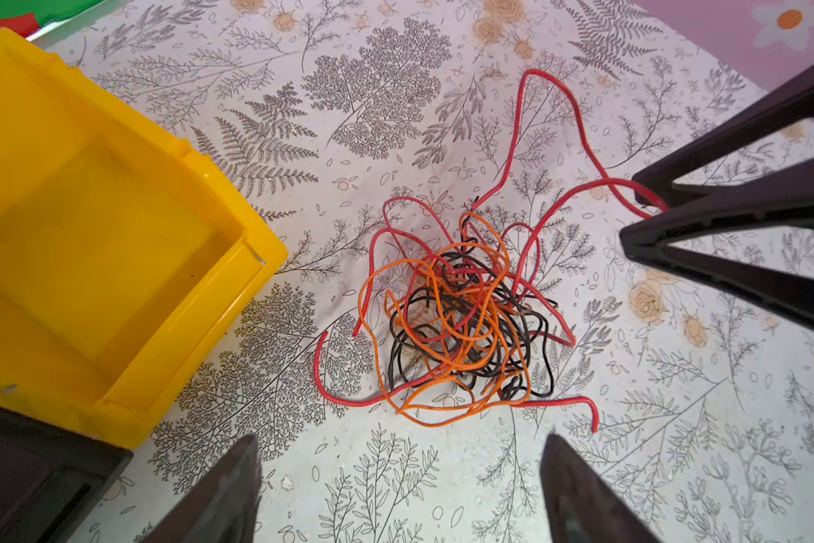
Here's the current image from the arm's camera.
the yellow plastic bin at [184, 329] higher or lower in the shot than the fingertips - higher
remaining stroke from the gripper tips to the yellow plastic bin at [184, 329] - 9.5 cm
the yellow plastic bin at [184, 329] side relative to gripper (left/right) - left
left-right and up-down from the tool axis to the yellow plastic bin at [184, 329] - left: 11.2 cm, then down: 3.9 cm
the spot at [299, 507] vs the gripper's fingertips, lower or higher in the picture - lower
